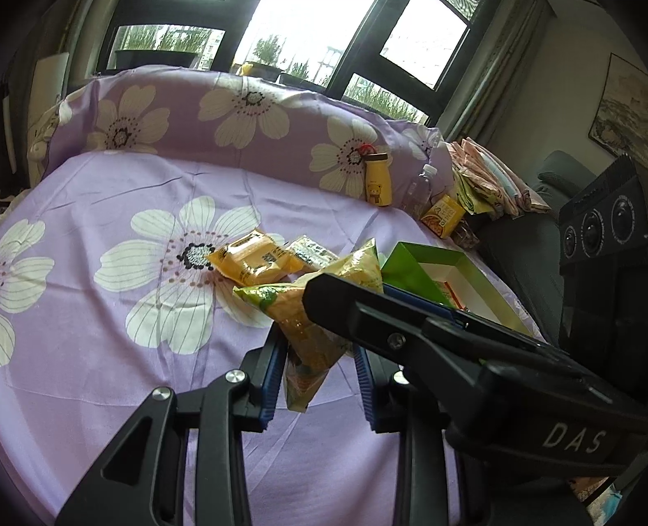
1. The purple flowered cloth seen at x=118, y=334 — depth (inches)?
6 inches
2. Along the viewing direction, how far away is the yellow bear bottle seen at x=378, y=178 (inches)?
25 inches
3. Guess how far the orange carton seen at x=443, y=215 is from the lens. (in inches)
27 inches
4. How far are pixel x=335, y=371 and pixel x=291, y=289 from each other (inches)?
6 inches
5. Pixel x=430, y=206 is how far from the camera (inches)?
28 inches
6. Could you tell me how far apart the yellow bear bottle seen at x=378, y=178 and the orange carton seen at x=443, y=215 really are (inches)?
9 inches
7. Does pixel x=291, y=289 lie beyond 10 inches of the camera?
Nope
